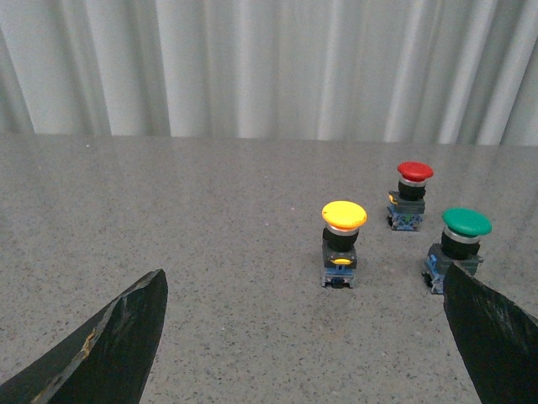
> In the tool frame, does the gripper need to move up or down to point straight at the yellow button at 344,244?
Down.
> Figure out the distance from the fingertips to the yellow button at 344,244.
0.201 metres.
